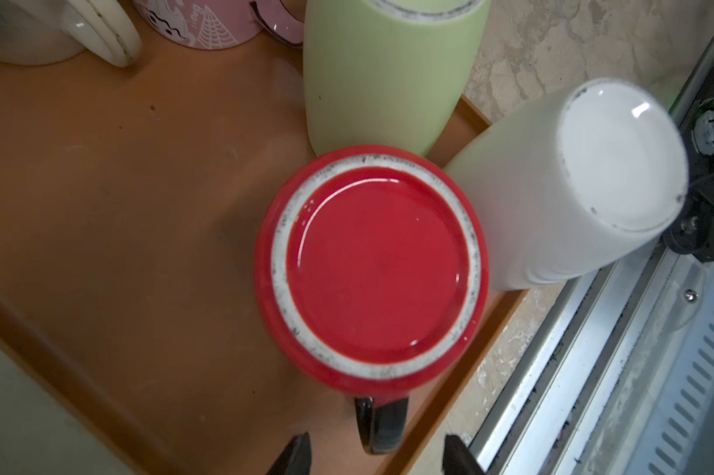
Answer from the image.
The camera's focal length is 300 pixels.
Question: What horizontal direction, left or right, takes the tray seen at [131, 169] to the red mug seen at [371, 268] in this picture?
Answer: right

Question: Assuming the pink patterned mug seen at [204, 24] stays put, should the tray seen at [131, 169] be carried down or up in the picture to reach it?
Answer: up

Question: Is the pink patterned mug seen at [204, 24] closer to the camera or farther from it than the red mug seen at [371, 268]?
Answer: farther

Question: In comparison with the red mug seen at [371, 268], is the pink patterned mug seen at [204, 24] positioned left or right in the photo?
Answer: left

Question: to bring the red mug seen at [371, 268] to the tray seen at [131, 169], closer to camera or farther from camera?
Answer: farther

